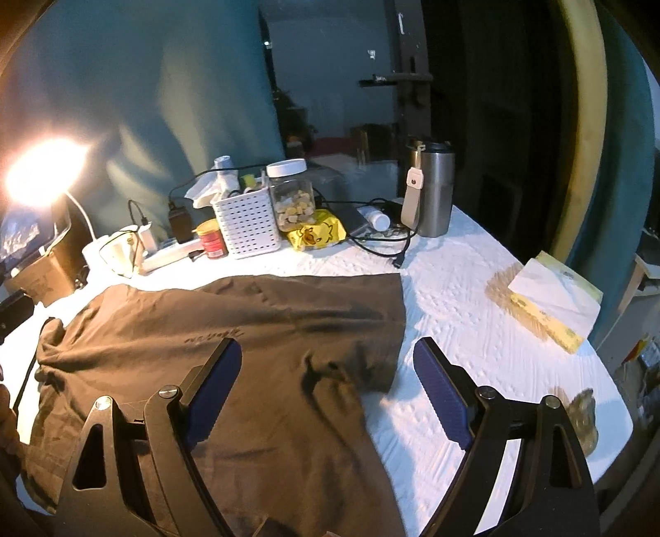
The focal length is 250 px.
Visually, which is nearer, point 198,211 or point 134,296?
point 134,296

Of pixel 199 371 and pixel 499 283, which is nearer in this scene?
pixel 199 371

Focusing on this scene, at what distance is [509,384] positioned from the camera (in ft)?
0.605

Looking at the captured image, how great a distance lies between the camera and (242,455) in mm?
168

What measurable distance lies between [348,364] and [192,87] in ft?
1.533

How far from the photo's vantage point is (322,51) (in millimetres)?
360

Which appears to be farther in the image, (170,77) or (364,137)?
(364,137)

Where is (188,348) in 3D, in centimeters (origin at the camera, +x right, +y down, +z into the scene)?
(-16.8, 9.6, 26.7)

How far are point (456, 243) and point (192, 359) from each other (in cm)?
42.5

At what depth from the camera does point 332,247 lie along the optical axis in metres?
0.420

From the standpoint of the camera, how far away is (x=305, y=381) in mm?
221

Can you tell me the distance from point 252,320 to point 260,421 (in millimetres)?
128

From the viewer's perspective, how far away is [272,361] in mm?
245

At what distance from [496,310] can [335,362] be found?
209 millimetres

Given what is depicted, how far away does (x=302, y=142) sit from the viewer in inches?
19.58

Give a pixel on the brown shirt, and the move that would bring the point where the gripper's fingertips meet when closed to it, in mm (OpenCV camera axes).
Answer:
(275,386), offset (-50, 74, 93)

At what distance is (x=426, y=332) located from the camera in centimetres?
25.9

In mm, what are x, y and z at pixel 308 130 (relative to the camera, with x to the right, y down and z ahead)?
(-40, -295, 485)
